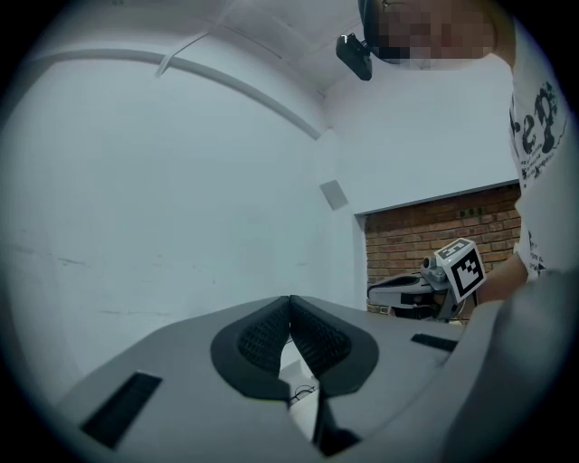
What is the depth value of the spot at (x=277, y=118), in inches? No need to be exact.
33 inches

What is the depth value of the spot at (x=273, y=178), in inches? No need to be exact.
29 inches

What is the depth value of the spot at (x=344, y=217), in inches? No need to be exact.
41 inches

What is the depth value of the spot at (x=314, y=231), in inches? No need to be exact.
36 inches

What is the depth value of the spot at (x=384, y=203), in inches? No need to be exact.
34 inches

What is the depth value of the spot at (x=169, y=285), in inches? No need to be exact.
15 inches

